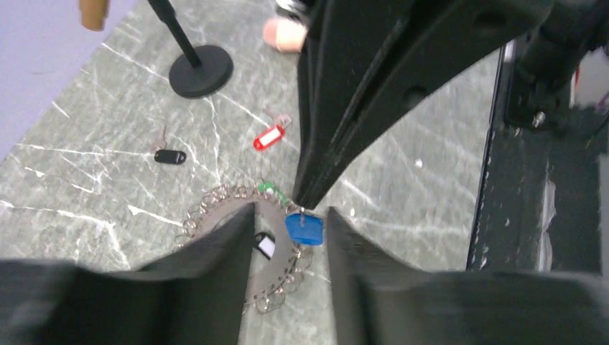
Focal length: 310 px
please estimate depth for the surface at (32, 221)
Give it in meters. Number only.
0.444
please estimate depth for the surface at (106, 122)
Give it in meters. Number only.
0.510
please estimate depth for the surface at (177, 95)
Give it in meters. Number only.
0.513
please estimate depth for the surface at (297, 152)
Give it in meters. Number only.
0.429
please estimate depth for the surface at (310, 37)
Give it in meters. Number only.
0.135
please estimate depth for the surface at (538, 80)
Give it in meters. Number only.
0.400
